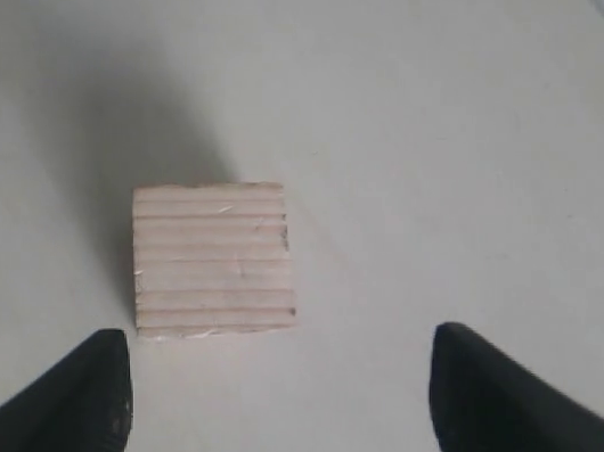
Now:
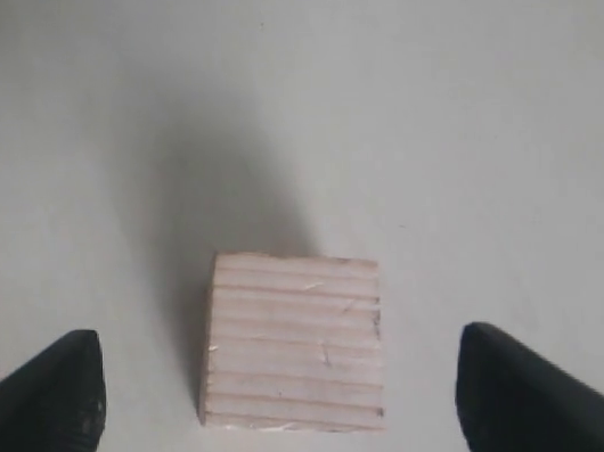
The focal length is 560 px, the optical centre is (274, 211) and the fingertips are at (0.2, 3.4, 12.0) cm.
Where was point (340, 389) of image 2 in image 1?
[256, 296]
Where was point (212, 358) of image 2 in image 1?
[139, 281]
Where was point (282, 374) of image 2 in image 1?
[203, 288]
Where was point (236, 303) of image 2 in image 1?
[156, 231]
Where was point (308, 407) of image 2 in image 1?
[229, 313]
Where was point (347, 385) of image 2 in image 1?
[261, 292]
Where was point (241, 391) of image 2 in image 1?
[167, 306]
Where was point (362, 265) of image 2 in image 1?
[269, 187]
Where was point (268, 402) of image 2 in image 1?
[193, 313]
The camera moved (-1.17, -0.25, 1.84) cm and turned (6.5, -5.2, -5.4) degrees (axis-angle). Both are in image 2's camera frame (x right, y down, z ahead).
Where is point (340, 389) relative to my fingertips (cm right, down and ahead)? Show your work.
Match in image 1: (256, 296)
Lens distortion: small
With the camera's turn undone = (256, 296) rotated by (-6.5, 5.2, 5.4) degrees = (296, 363)
Disparity in x = 296 − 340 = -44 px
Pixels from centre = 296 − 274 = 22 px
Depth = (focal length × move right − pixels from centre × move ahead) / disparity = (560 × (-1.17) − 22 × 1.84) / (-44) = (-655.2 − 40.48) / (-44) = -695.68 / (-44) = 15.8 cm
Right of the camera = (x − centre x) × depth / focal length = (340 − 274) × 15.8 / 560 = 1.9 cm
Down from the camera = (y − centre y) × depth / focal length = (389 − 211) × 15.8 / 560 = 5.0 cm
Offset = (right, down, depth) − fingertips = (1.9, 5.0, 15.8) − (0.2, 3.4, 12.0) = (1.7, 1.6, 3.8) cm
Is that point where the fingertips would close? no
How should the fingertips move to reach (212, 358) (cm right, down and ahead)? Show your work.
Match in image 1: (139, 281)
Lens distortion: small
With the camera's turn undone = (139, 281) rotated by (-6.5, 5.2, 5.4) degrees = (181, 334)
Disparity in x = 181 − 212 = -31 px
Pixels from centre = 181 − 274 = -93 px
Depth = (focal length × move right − pixels from centre × move ahead) / disparity = (560 × (-1.17) − (-93) × 1.84) / (-31) = (-655.2 − (-171.12)) / (-31) = -484.08 / (-31) = 15.6 cm
Right of the camera = (x − centre x) × depth / focal length = (212 − 274) × 15.6 / 560 = -1.7 cm
Down from the camera = (y − centre y) × depth / focal length = (358 − 211) × 15.6 / 560 = 4.1 cm
Offset = (right, down, depth) − fingertips = (-1.7, 4.1, 15.6) − (0.2, 3.4, 12.0) = (-1.9, 0.7, 3.6) cm
Is that point where the fingertips would close? no
